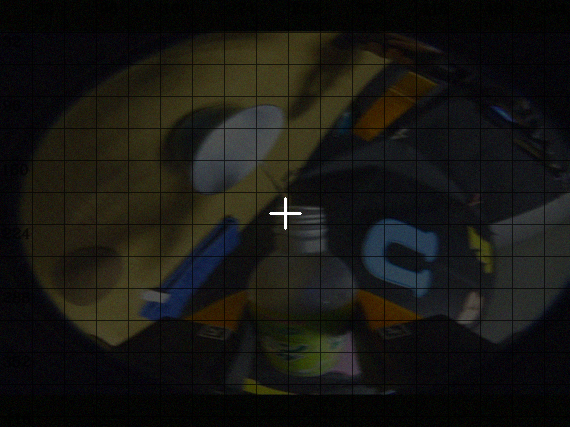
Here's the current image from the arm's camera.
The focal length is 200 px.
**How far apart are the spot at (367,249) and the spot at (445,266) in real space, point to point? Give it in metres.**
0.321

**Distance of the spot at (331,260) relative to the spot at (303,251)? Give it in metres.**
0.016

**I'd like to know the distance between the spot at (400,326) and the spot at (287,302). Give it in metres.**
0.056

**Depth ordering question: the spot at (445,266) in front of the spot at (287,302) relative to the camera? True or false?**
False.

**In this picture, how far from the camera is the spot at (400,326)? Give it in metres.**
0.060

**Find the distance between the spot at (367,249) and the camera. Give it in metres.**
0.512

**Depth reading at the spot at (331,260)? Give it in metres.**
0.091

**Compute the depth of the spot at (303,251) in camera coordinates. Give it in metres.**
0.089

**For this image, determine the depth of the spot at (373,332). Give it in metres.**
0.064

